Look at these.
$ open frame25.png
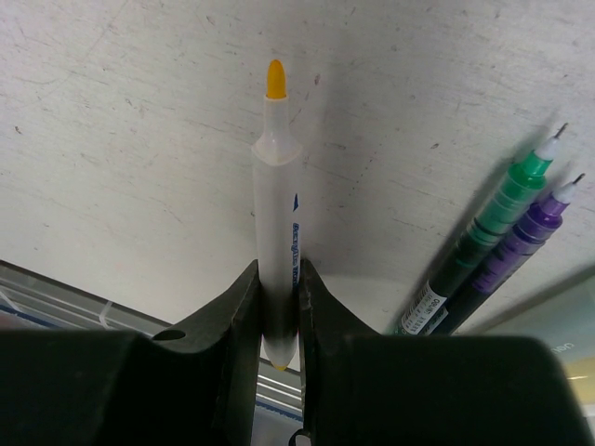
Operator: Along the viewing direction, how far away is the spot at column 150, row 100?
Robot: I'd say 110 millimetres.
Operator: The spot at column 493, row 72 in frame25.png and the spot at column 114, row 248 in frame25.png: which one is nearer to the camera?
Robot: The spot at column 493, row 72 in frame25.png.
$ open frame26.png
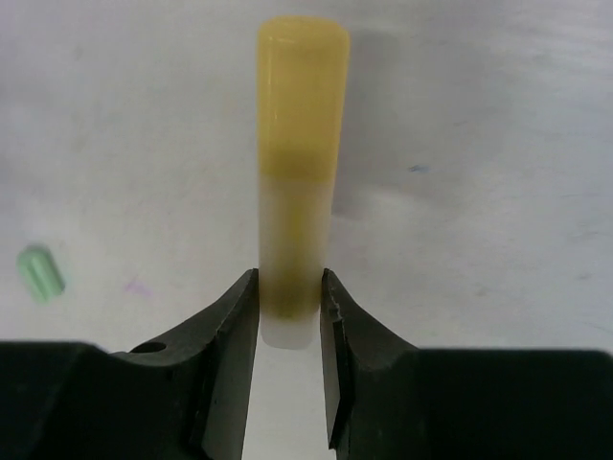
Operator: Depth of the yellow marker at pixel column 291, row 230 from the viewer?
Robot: 119 millimetres from the camera.
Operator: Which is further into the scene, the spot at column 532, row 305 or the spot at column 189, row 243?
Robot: The spot at column 189, row 243, it's more distant.
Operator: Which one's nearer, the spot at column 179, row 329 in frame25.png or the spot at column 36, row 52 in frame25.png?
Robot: The spot at column 179, row 329 in frame25.png is nearer.
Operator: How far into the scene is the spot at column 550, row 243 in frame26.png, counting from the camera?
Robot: Looks like 180 millimetres.
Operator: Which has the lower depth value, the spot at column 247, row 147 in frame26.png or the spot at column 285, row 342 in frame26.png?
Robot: That's the spot at column 285, row 342 in frame26.png.
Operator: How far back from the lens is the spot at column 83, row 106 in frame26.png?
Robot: It's roughly 221 millimetres from the lens.
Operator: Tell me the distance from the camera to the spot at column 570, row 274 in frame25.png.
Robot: About 112 millimetres from the camera.
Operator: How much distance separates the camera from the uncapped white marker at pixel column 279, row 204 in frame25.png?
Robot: Approximately 99 millimetres.
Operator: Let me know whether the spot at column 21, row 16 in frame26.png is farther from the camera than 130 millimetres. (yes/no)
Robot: yes
